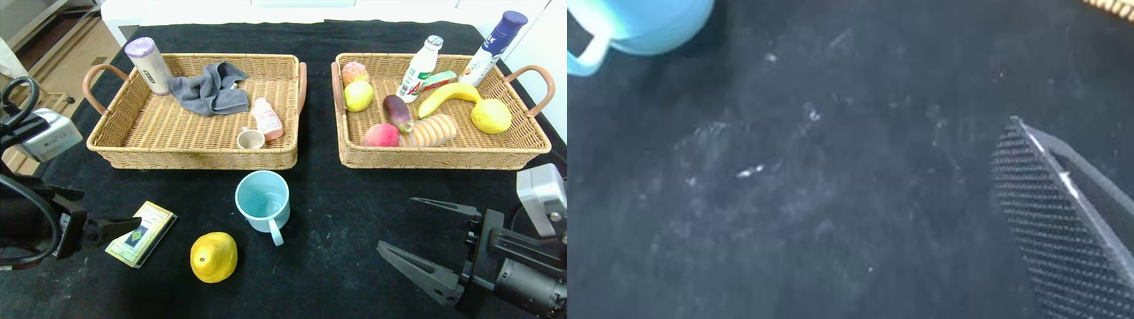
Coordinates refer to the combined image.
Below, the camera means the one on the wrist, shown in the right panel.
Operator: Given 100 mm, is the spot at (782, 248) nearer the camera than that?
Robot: nope
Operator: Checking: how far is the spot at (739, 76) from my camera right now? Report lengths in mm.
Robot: 288 mm
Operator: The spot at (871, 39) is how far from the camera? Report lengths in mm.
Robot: 285 mm
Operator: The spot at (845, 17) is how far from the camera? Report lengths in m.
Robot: 0.29 m
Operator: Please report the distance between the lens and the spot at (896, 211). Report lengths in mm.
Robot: 248 mm
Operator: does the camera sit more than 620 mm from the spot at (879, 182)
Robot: nope
